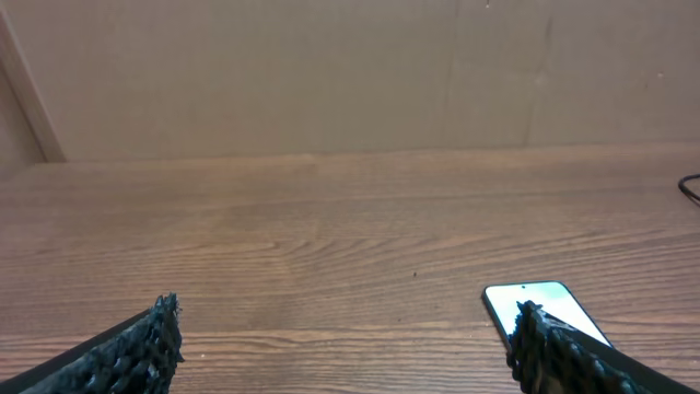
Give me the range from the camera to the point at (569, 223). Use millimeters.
Approximately 416mm.

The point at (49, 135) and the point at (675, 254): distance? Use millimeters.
Approximately 901mm.

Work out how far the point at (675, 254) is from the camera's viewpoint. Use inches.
Approximately 14.3in.

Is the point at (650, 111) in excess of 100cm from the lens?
Nope.

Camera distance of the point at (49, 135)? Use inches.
Approximately 23.8in.

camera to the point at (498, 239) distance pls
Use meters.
Approximately 0.396m.

